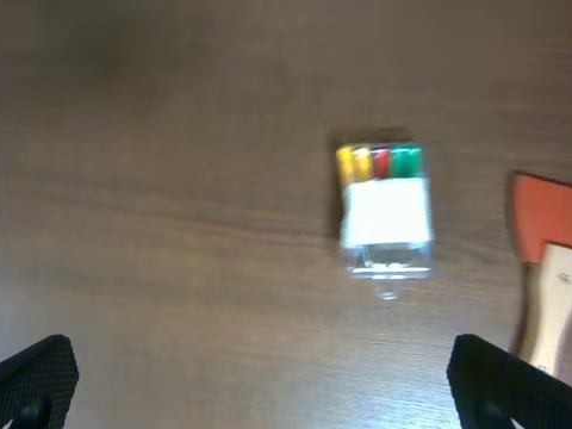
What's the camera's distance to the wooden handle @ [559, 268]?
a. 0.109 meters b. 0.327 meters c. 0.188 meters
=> b
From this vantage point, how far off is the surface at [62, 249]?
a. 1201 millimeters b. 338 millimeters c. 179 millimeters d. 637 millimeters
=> b
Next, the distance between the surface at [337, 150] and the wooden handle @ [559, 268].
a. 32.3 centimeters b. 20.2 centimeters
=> b
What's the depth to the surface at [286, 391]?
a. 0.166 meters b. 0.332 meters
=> b
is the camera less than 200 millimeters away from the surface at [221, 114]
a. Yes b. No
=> b
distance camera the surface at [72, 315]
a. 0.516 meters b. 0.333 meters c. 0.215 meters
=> b
